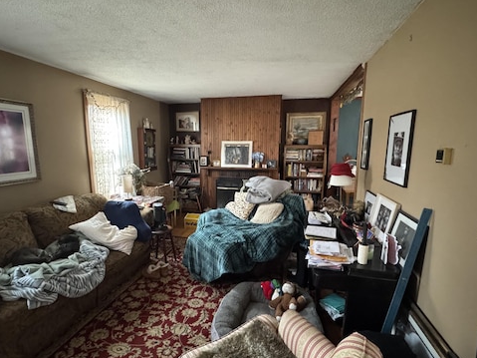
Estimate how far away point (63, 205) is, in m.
2.865
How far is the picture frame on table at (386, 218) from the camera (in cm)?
197.9
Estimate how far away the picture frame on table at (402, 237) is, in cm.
165.0
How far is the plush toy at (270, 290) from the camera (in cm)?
215.8
